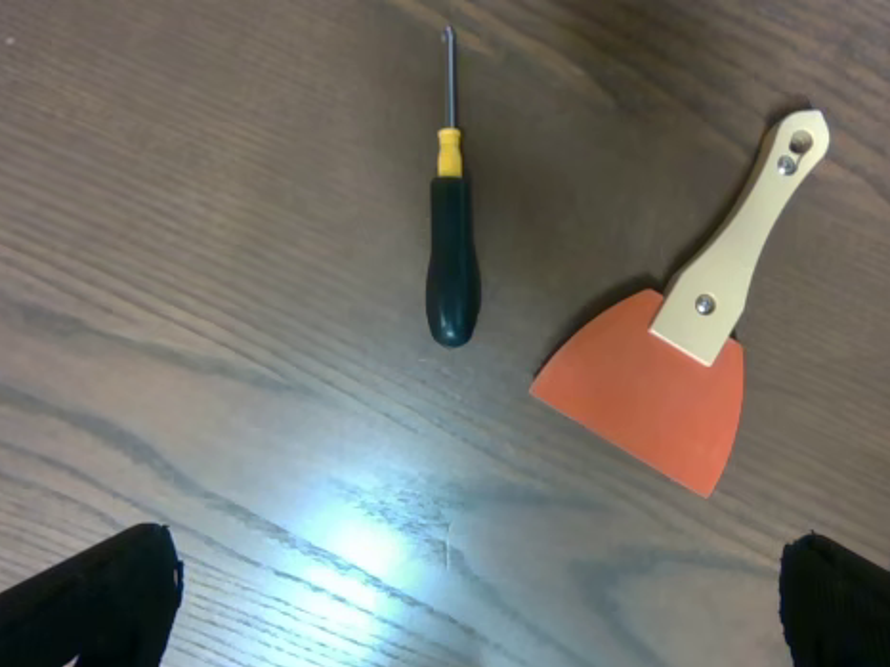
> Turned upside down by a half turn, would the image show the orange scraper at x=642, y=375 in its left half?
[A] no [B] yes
[B] yes
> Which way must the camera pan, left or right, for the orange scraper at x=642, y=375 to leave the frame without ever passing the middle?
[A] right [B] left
[B] left
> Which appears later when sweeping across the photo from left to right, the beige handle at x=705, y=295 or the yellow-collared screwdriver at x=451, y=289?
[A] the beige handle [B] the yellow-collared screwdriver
[A] the beige handle
